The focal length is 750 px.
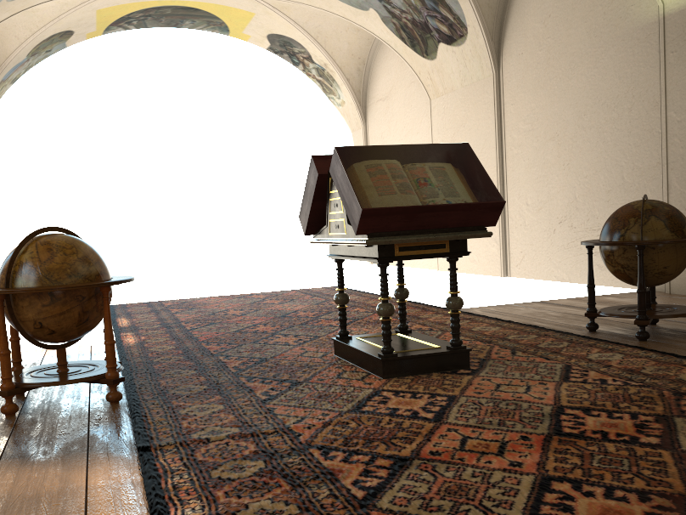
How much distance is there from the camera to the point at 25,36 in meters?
19.0

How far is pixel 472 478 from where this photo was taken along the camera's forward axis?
3.76 meters

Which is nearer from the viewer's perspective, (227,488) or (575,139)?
(227,488)

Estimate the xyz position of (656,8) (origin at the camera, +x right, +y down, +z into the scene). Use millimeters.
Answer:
(4627, -3674, 11439)

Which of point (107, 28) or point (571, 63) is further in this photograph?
point (107, 28)

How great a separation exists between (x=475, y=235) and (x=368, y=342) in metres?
1.51

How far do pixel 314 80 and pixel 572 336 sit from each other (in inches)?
698

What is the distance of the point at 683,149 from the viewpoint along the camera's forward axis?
11.0 meters

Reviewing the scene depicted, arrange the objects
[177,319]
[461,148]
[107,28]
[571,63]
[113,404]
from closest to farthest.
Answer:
[113,404], [461,148], [177,319], [571,63], [107,28]

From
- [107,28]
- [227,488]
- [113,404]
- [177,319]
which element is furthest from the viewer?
[107,28]

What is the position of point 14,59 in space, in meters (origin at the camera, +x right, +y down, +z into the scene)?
(-8.59, -5.17, 19.58)

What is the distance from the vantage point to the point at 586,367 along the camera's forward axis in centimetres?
627

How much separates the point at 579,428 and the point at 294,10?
17.7m

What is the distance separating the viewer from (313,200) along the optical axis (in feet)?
23.2

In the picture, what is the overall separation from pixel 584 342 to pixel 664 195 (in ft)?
16.0

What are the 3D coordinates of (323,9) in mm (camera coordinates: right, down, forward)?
(-508, -6209, 19120)

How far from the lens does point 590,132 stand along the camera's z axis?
1305 cm

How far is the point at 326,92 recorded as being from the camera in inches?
951

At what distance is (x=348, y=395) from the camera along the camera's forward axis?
569 centimetres

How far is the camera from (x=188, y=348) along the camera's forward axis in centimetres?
843

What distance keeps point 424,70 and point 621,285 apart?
803cm

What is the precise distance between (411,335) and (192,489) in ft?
12.7
